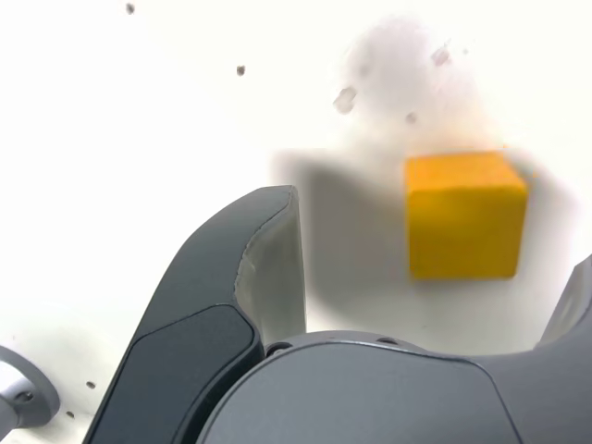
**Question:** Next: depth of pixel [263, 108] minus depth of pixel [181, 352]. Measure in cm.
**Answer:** 10.3

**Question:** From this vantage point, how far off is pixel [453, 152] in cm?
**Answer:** 15.8

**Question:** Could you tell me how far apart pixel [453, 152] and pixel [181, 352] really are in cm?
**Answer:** 14.1

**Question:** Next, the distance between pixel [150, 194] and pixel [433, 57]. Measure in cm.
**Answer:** 16.1

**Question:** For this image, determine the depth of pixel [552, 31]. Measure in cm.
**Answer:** 13.2

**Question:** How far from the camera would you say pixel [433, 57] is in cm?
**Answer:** 14.4

